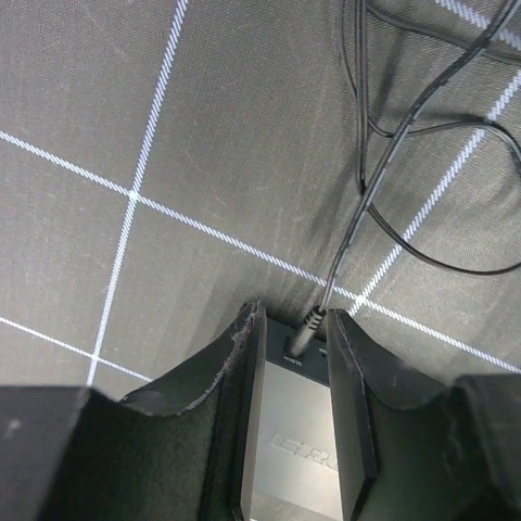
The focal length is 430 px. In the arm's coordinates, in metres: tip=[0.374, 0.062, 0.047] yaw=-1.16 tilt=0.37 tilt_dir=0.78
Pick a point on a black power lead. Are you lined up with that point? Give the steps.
Black power lead: at (475, 48)
Going straight down, the gripper lands at: (307, 265)
Offset right in the image ≈ 0.051 m
Offset up in the image ≈ 0.082 m
Image right, in the arm's axes = (cos(yaw), sin(yaw)) = (cos(-1.16), sin(-1.16)) = (0.399, -0.917)
Image up, in the arm's axes = (-sin(yaw), cos(yaw)) = (0.917, 0.399)
Move = offset right × image right + offset up × image up = 0.051 × (0.399, -0.917) + 0.082 × (0.917, 0.399) = (0.096, -0.014) m
Goal = tip + move = (0.374, 0.062) + (0.096, -0.014) = (0.470, 0.048) m
Length of the move = √(0.096² + (-0.014)²) = 0.097 m
Lined up (within 0.02 m)? 0.097 ≥ 0.02, so no
